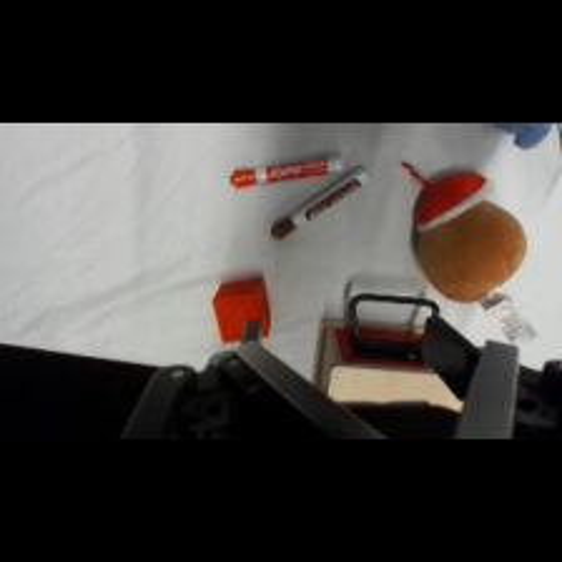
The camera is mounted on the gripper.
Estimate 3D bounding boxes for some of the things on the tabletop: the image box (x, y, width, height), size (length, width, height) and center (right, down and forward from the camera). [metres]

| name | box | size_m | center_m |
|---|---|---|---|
| brown plush toy | [404, 163, 123, 141] | [0.137, 0.089, 0.080] | [0.193, -0.053, 0.323] |
| red cube | [213, 278, 58, 66] | [0.062, 0.061, 0.048] | [-0.044, 0.032, 0.371] |

